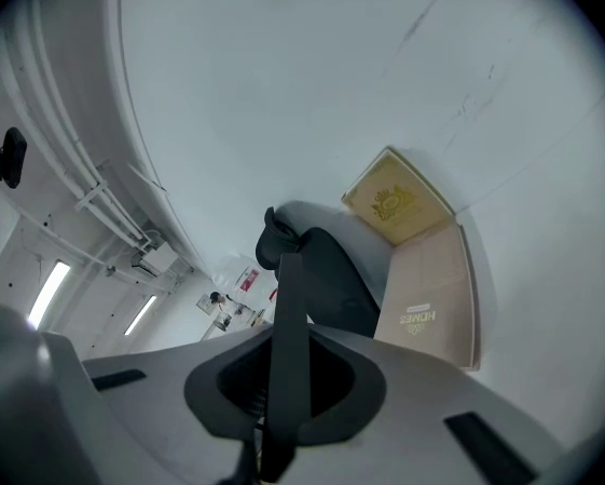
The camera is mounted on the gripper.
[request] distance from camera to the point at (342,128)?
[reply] 0.299 m
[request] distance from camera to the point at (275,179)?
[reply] 0.496 m
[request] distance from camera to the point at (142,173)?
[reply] 1.097 m
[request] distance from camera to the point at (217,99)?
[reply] 0.346 m
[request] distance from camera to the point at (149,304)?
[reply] 2.902 m
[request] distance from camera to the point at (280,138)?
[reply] 0.379 m
